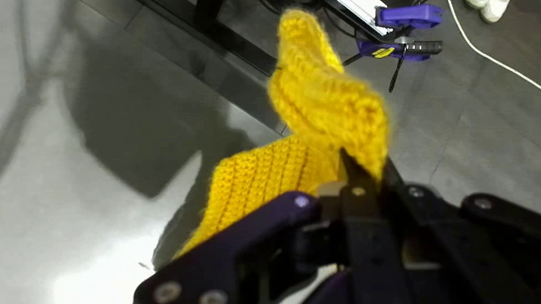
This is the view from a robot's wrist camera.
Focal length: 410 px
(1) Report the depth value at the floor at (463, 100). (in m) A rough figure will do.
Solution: 1.60 m
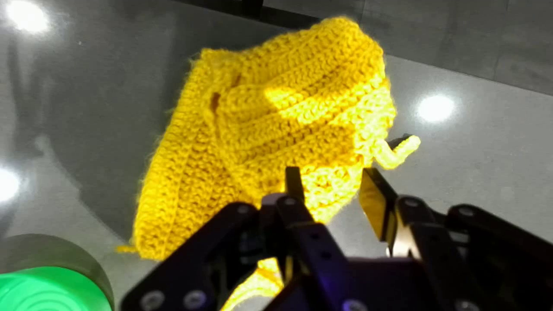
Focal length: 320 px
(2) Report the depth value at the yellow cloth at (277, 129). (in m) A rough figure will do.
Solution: 0.21 m
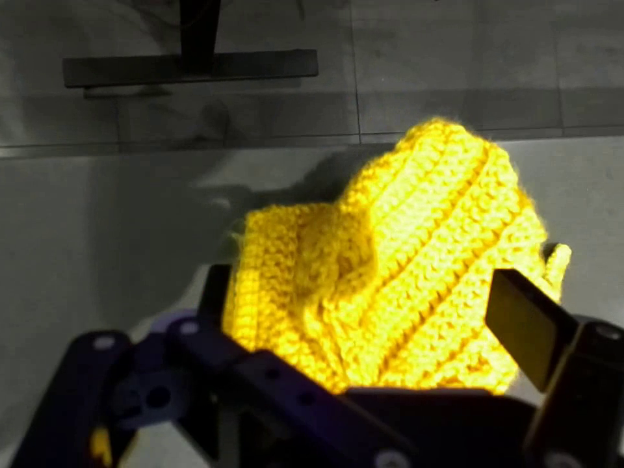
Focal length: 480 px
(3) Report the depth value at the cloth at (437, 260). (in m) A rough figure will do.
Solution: 0.24 m
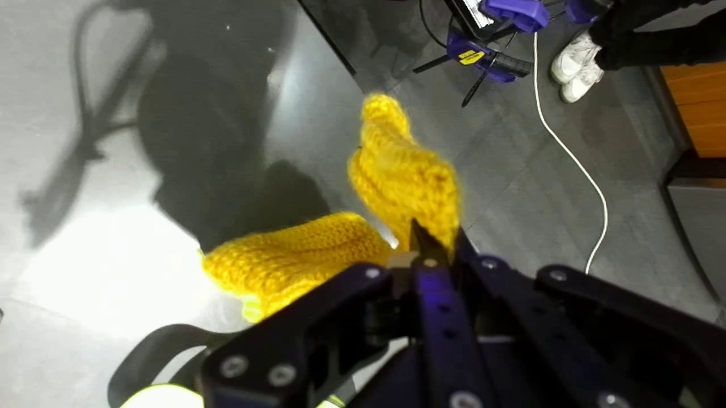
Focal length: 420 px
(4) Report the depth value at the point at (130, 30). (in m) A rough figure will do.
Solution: 0.33 m
